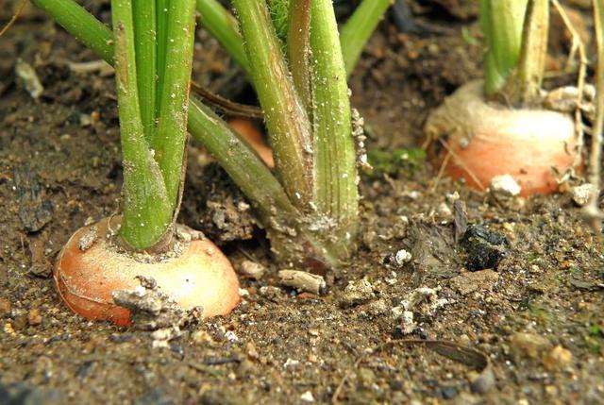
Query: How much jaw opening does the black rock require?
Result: Side to side, the width of the black rock is about 1.1 centimeters.
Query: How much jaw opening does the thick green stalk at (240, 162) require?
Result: Side to side, the width of the thick green stalk at (240, 162) is about 0.8 centimeters.
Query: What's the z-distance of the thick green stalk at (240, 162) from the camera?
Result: The camera is separated from the thick green stalk at (240, 162) by 23.5 centimeters.
